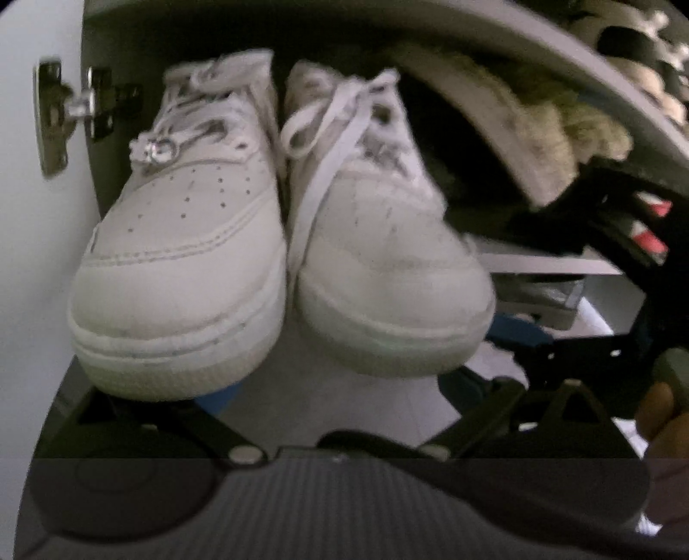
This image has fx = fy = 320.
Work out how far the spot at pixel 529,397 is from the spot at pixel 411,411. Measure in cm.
about 29.4 cm
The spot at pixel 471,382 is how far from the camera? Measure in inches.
about 4.4 in
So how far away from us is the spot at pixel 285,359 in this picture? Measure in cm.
about 39.8 cm
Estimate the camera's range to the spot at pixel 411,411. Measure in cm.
about 35.5 cm
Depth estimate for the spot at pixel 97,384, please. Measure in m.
about 0.071 m
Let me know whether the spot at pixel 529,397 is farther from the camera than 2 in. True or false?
true
